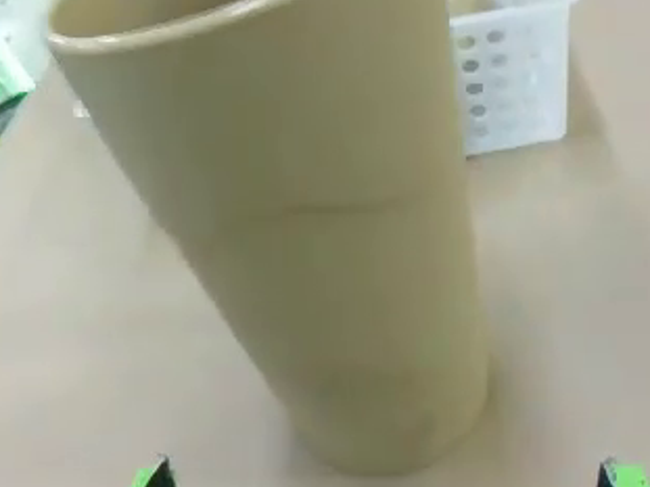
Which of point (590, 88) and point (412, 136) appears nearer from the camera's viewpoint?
point (412, 136)

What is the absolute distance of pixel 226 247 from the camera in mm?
157

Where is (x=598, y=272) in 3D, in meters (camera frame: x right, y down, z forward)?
(0.099, 0.010, 0.263)

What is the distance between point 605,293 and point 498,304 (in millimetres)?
38

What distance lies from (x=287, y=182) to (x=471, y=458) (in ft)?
0.408

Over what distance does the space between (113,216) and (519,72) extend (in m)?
0.213

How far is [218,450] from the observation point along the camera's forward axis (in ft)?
0.837

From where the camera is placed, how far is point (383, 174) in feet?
0.489

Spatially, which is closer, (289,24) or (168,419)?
(289,24)

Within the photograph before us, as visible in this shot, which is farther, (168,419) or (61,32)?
(168,419)

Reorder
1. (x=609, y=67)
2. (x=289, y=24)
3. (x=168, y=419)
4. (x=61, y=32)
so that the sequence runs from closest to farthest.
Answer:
(x=289, y=24)
(x=61, y=32)
(x=168, y=419)
(x=609, y=67)

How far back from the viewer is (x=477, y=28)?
0.275m

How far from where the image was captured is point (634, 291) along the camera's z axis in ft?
0.828

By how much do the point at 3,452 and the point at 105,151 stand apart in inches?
8.13

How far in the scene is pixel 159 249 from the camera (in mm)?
349

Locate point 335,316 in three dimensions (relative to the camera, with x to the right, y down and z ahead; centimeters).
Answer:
(0.2, 1.6, 17.0)

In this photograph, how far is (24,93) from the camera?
840mm

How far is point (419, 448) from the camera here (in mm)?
219

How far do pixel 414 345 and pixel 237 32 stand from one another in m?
0.095

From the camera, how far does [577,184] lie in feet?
0.986

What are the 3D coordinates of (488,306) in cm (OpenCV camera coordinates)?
(5.8, 2.2, 26.8)

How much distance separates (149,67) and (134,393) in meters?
0.189

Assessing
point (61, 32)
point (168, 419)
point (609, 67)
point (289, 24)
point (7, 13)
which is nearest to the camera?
point (289, 24)
